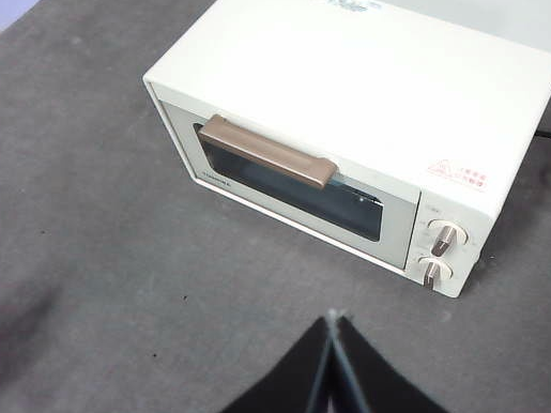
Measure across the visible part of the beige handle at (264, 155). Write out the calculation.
True span ≈ 2.5 cm
Edges: (261, 164), (271, 140)
Span in pixels = √((271 - 261)² + (164 - 140)²) = 26 px
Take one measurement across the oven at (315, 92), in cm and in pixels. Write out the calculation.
True span ≈ 35.5 cm
Edges: (184, 33), (513, 181)
Span in pixels = √((513 - 184)² + (181 - 33)²) = 361 px
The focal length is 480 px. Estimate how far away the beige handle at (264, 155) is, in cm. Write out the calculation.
Depth = focal length · true span / span in pixels = 480 · 2.5 / 26 = 46.2 cm
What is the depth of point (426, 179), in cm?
40.0
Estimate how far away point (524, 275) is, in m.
0.578
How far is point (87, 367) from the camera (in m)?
0.535
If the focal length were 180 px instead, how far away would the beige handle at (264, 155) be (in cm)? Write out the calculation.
Depth = focal length · true span / span in pixels = 180 · 2.5 / 26 = 17.3 cm
